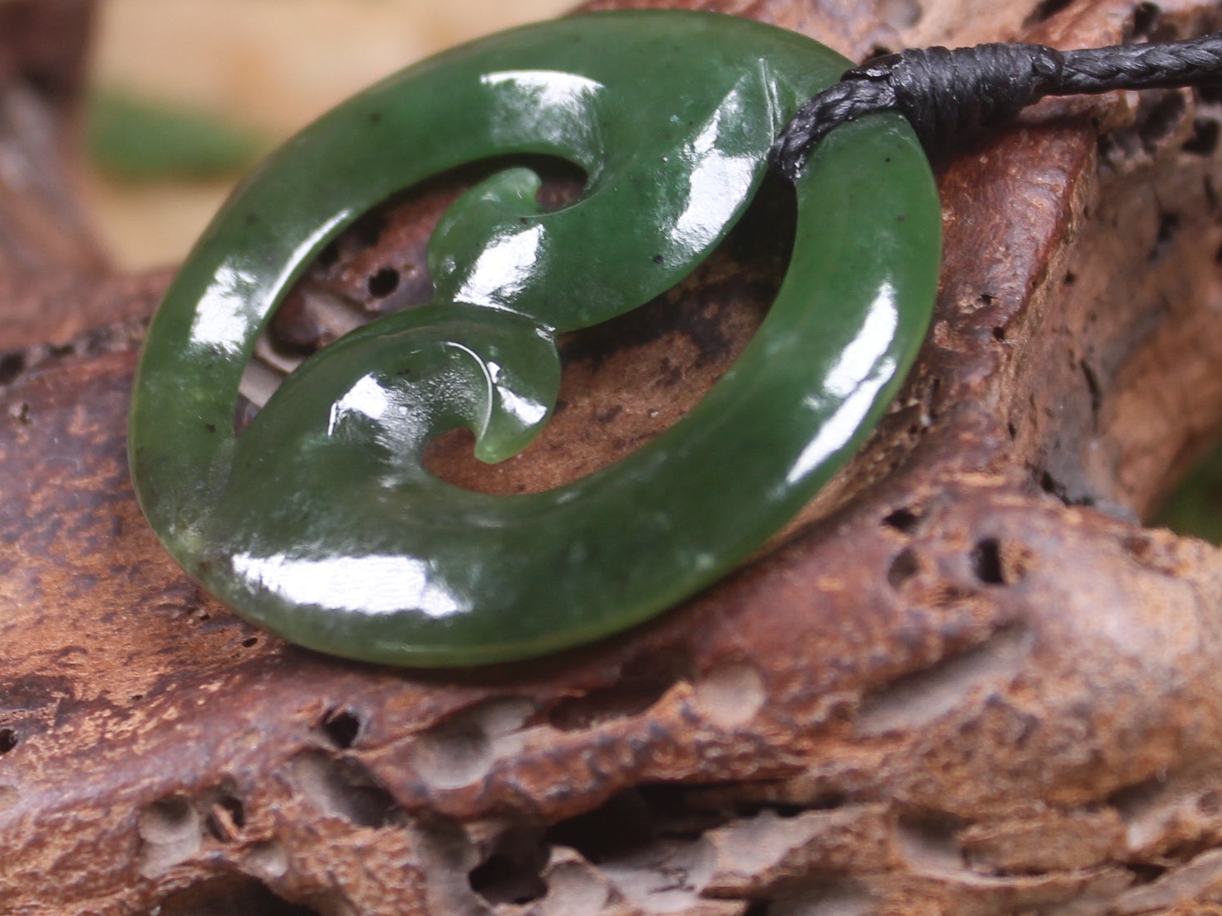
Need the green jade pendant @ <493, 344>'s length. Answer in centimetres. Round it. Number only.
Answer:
4
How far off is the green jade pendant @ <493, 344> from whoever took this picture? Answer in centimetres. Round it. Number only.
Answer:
11
